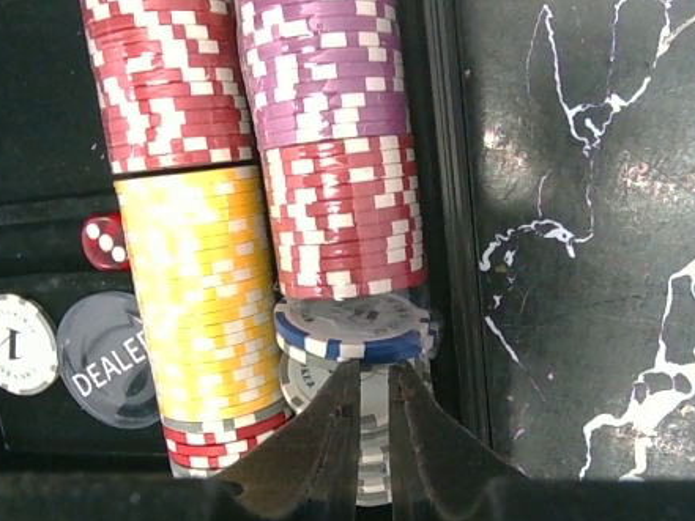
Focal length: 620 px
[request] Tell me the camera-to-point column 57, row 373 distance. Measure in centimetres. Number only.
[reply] 23.1
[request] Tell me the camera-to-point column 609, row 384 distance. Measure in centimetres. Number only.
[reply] 17.9
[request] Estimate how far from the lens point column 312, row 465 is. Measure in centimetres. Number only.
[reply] 8.4
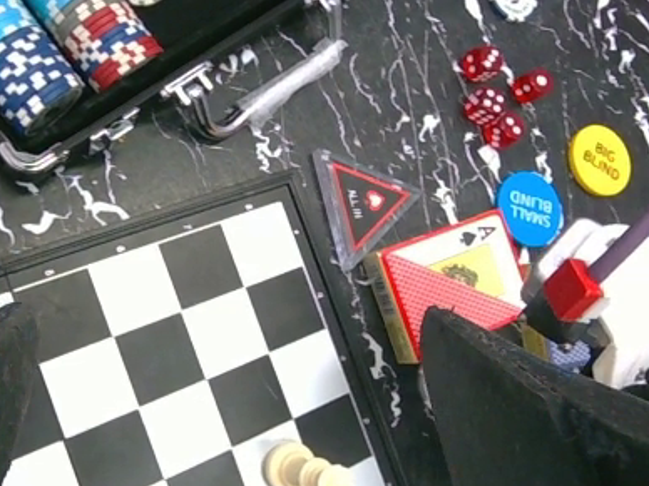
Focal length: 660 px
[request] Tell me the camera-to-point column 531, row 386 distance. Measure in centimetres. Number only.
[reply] 10.0
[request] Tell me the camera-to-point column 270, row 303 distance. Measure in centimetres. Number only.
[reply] 33.7
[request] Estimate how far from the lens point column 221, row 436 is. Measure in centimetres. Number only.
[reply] 31.4
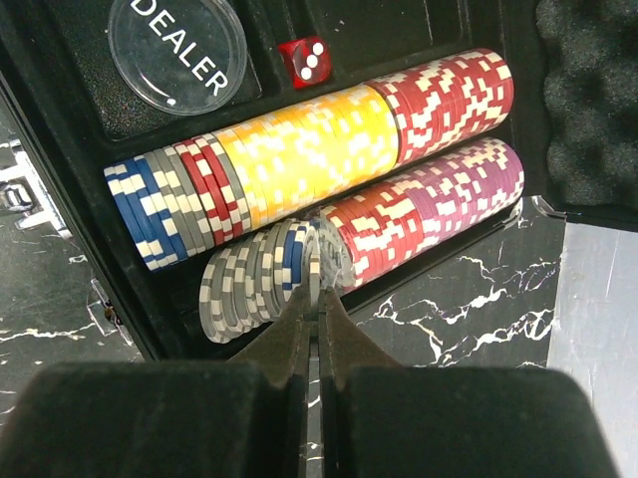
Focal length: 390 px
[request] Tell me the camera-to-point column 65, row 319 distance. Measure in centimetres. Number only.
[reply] 15.9
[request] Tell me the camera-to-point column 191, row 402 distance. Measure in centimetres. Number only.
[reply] 3.2
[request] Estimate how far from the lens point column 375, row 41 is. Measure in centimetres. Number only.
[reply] 18.5
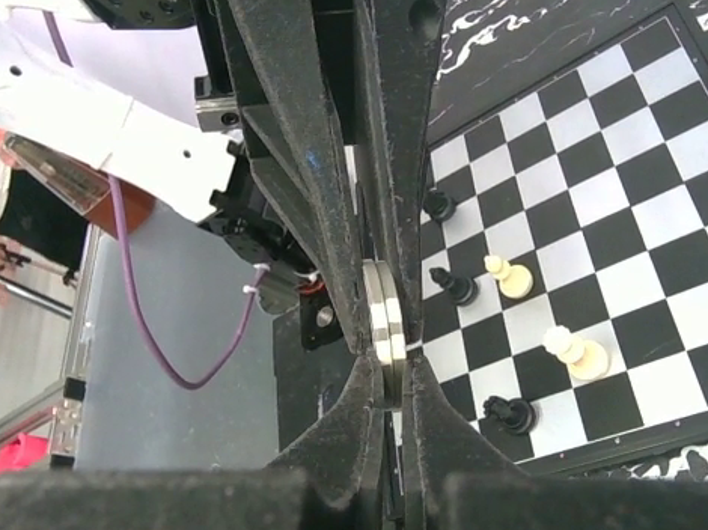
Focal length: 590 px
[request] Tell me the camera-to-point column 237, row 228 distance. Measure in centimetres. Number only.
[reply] 50.2
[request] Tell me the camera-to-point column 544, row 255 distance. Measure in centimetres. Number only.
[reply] 41.3
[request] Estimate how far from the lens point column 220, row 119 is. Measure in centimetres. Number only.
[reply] 19.6
